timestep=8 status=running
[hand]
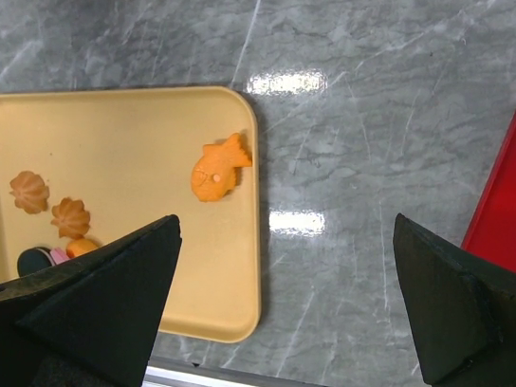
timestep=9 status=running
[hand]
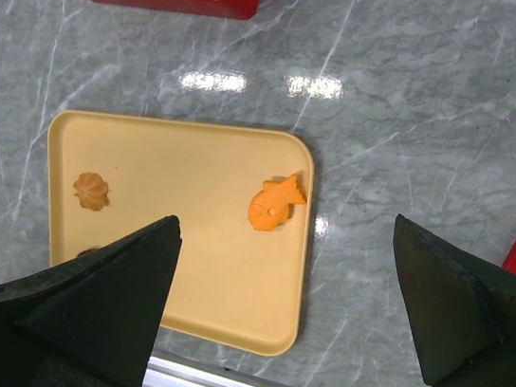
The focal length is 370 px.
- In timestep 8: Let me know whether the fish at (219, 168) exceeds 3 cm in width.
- yes
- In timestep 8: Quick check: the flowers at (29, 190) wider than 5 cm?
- no
